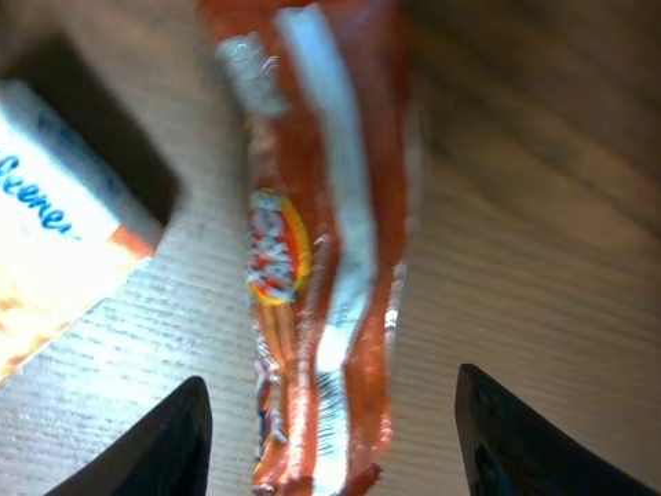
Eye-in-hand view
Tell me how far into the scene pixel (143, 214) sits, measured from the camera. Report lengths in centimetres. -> 11.9cm.
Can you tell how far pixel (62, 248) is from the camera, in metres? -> 0.102m.
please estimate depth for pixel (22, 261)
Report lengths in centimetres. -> 10.0cm.
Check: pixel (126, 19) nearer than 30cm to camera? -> Yes.
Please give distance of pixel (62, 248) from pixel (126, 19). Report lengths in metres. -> 0.061m.
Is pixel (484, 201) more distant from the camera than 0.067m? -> Yes.
